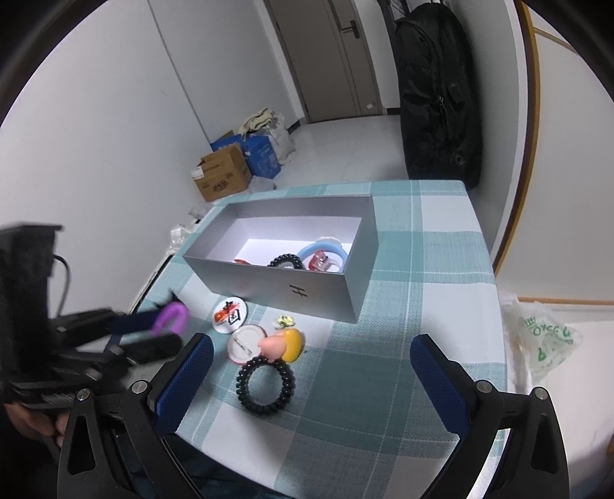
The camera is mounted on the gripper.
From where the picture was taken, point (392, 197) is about 30 centimetres away.
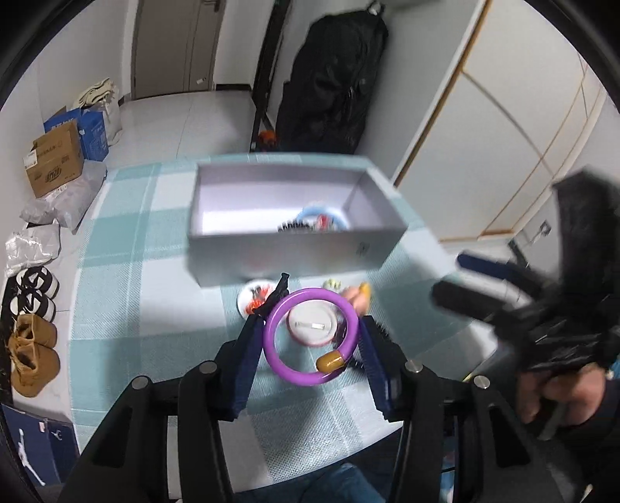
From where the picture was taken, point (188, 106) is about 142 centimetres away.
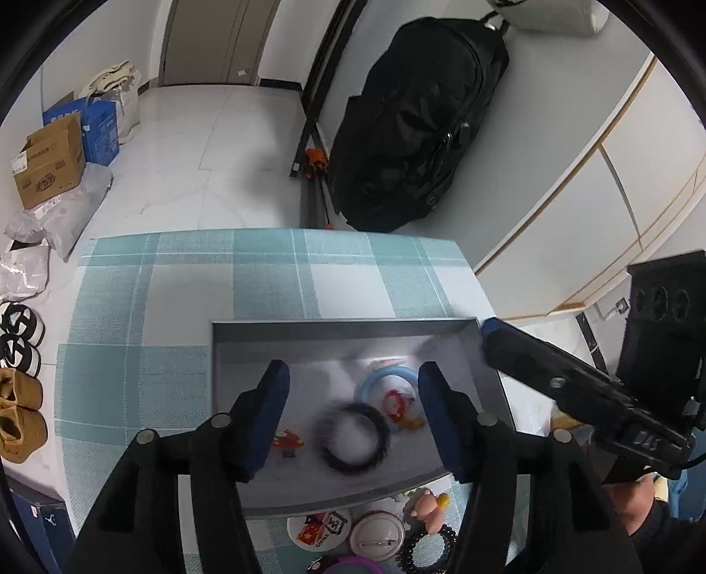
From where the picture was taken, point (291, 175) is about 96 centimetres away.
